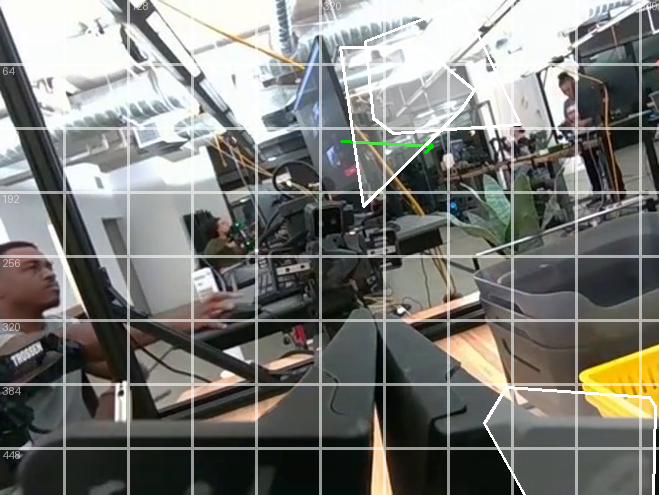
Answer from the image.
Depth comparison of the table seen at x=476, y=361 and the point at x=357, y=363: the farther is the table seen at x=476, y=361.
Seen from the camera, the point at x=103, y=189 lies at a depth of 16.9 feet.
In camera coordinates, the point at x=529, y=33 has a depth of 16.6 feet.
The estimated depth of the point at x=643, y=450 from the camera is 0.1 feet.
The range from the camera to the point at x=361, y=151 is 3.6 feet.
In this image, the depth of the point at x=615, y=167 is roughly 14.0 feet.
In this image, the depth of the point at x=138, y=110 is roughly 14.3 feet.
